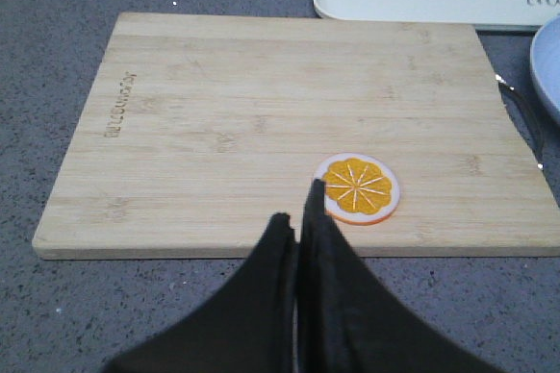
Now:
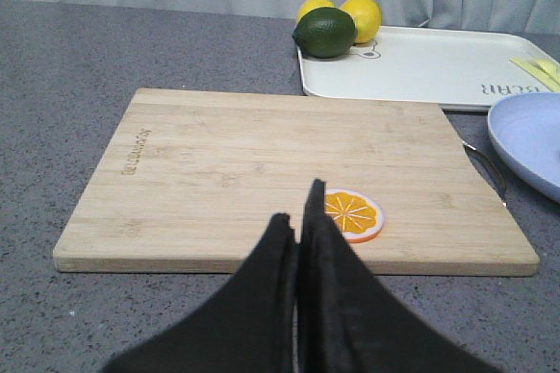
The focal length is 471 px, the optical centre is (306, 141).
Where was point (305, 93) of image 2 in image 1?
[316, 13]
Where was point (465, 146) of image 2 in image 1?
[500, 85]
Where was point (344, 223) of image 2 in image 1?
[355, 200]
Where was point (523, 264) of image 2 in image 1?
[555, 247]
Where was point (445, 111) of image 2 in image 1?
[480, 33]
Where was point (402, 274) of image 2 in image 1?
[418, 257]
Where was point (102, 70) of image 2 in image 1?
out of view
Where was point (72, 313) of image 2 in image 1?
[59, 311]
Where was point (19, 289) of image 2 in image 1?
[2, 282]
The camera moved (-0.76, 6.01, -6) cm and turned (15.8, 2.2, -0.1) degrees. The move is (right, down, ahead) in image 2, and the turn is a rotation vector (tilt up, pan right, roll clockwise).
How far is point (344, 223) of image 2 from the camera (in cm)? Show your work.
Same point in image 1: (355, 200)
Lens distortion: small
Without the rotation = (355, 200) rotated by (-15.8, -2.2, 0.1) degrees = (340, 340)
Parallax in y = 340 − 223 = 117 px
Pixels from centre = 340 − 141 = 199 px
Depth = (focal length × move down − pixels from centre × move ahead) ÷ parallax = (471 × 6.01 − 199 × (-6)) ÷ 117 = (2830.71 − (-1194)) ÷ 117 = 4024.71 ÷ 117 = 34.4 cm
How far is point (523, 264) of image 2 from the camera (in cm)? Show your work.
Same point in image 1: (555, 247)
Lens distortion: small
Without the rotation = (555, 247) rotated by (-15.8, -2.2, 0.1) degrees = (557, 393)
Parallax in y = 393 − 264 = 129 px
Pixels from centre = 393 − 141 = 252 px
Depth = (focal length × move down − pixels from centre × move ahead) ÷ parallax = (471 × 6.01 − 252 × (-6)) ÷ 129 = (2830.71 − (-1512)) ÷ 129 = 4342.71 ÷ 129 = 33.7 cm
